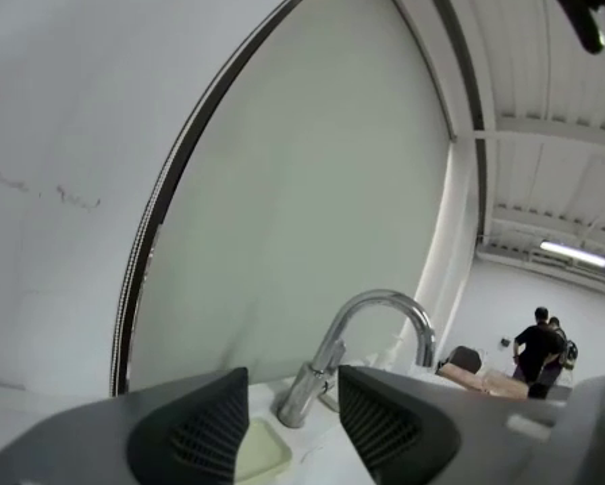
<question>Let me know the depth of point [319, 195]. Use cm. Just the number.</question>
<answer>50.2</answer>
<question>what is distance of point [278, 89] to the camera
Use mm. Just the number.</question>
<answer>384</answer>
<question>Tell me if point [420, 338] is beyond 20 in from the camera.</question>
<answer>No</answer>
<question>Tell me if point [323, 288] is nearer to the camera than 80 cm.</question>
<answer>Yes</answer>
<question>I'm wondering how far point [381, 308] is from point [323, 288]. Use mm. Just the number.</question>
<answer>496</answer>
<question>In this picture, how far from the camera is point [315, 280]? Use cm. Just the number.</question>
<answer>53.6</answer>
